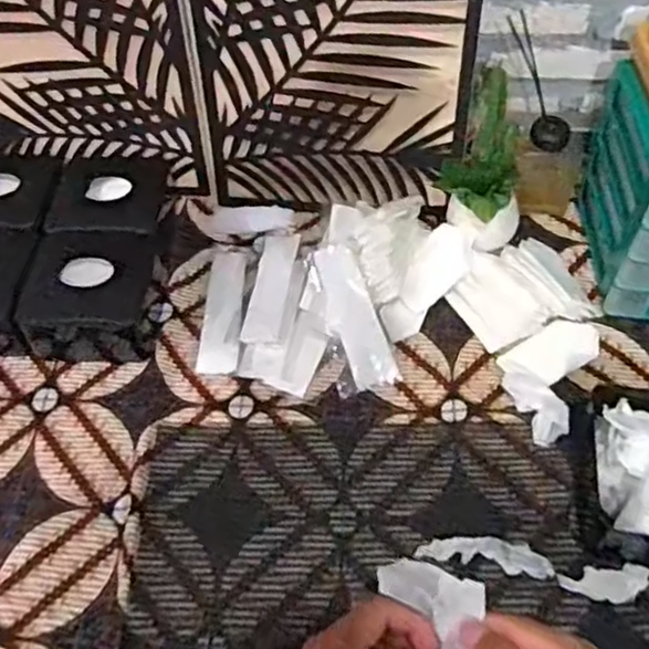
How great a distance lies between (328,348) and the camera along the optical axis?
31.51 inches

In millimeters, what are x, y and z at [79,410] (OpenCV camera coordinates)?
(-252, 80, 786)

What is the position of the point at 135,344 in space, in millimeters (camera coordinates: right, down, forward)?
(-206, 15, 820)

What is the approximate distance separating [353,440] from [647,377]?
306mm

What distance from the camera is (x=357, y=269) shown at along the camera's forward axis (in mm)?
807

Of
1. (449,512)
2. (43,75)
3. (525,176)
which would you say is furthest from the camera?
(525,176)

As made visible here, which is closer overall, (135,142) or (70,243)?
(70,243)

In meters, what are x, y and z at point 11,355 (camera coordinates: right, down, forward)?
(-0.344, 0.027, 0.829)

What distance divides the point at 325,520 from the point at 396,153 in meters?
0.400

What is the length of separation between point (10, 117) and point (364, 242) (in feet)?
1.507

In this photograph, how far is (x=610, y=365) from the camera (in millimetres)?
791

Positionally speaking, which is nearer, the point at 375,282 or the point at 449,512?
the point at 449,512

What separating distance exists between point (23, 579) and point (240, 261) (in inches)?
14.93

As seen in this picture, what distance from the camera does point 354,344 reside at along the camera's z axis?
2.612 ft

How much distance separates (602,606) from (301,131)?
542 mm

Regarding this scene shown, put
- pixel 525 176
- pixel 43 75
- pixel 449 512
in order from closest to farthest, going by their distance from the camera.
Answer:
pixel 449 512
pixel 43 75
pixel 525 176

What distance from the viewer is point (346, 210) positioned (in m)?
0.844

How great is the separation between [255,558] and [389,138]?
1.486ft

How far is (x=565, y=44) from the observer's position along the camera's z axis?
79.6 centimetres

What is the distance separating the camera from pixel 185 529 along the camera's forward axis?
2.359 feet

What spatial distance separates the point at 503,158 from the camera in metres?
0.810

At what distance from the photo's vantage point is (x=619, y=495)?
677 millimetres

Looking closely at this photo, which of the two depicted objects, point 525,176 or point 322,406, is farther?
point 525,176
